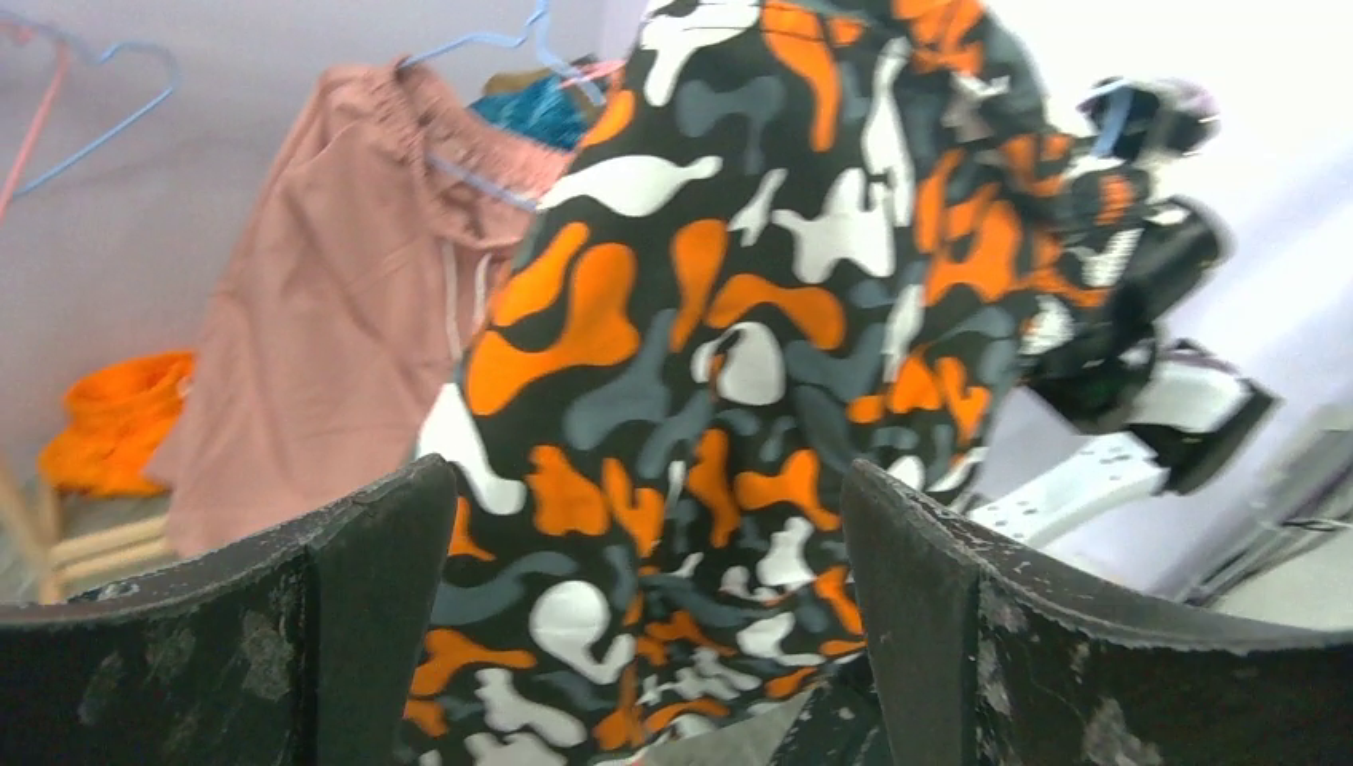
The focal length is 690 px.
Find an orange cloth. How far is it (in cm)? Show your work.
Pixel: (125, 406)
Opposite edges: (97, 495), (127, 361)
Apparent span = √((127 − 97)² + (495 − 361)²) = 137 px
Real span ≈ 13.4 cm
Depth = focal length × real span ÷ apparent span = 690 × 13.4 ÷ 137 = 67.5 cm
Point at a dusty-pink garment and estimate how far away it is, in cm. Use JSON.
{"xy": [340, 311], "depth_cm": 64.9}
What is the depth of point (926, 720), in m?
0.099
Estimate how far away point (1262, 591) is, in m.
0.750
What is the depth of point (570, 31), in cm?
95.1
